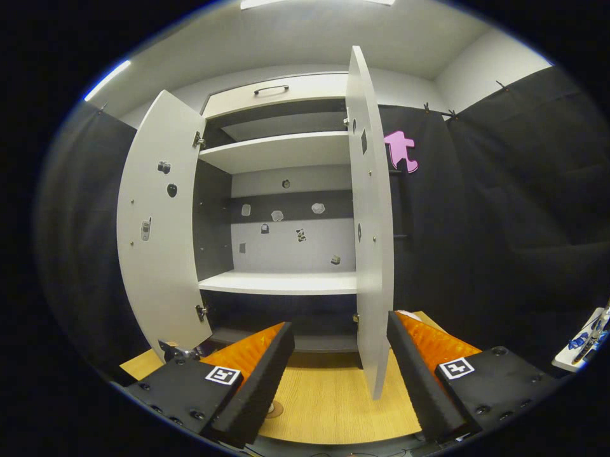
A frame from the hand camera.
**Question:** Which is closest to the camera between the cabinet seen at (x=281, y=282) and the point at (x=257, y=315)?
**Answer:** I'd say the cabinet seen at (x=281, y=282).

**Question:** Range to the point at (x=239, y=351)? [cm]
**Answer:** About 9.8 cm from the camera.

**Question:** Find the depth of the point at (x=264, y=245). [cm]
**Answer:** Around 85.6 cm.

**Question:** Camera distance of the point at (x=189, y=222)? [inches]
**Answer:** Looks like 21.9 in.

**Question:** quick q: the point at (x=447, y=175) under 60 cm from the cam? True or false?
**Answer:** false

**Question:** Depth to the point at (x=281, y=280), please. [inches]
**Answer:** The point at (x=281, y=280) sits about 24.8 in away.

